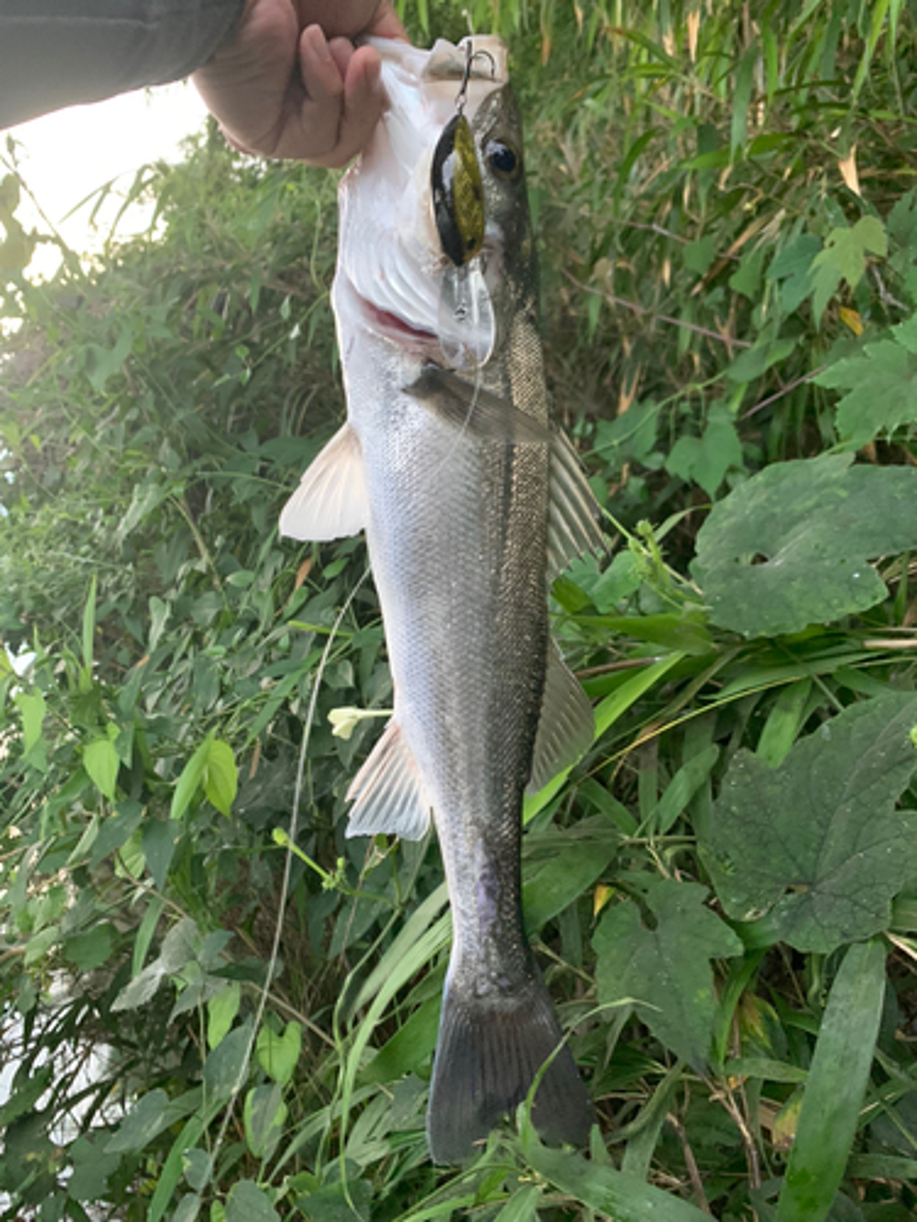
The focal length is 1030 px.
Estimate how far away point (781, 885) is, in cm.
40.9
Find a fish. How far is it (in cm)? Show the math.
Location: (458, 565)
Opposite edges: (409, 47), (497, 1123)
Span in the image = sqrt((497 - 409)^2 + (1123 - 47)^2) = 1080 px
Physical span ≈ 45.0 cm
Distance = focal length * physical span / span in the image = 1030 * 45.0 / 1080 = 42.9 cm
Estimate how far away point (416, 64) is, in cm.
42.3
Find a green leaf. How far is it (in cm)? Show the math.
Location: (666, 964)
Opposite edges: (649, 878), (693, 1064)
Span in the image = sqrt((693 - 649)^2 + (1064 - 878)^2) = 191 px
Physical span ≈ 7.7 cm
Distance = focal length * physical span / span in the image = 1030 * 7.7 / 191 = 41.5 cm
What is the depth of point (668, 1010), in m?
0.41
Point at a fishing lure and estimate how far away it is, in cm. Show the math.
Location: (463, 240)
Opposite edges: (468, 45), (468, 367)
Span in the image = 367 - 45 = 322 px
Physical span ≈ 12.0 cm
Distance = focal length * physical span / span in the image = 1030 * 12.0 / 322 = 38.4 cm
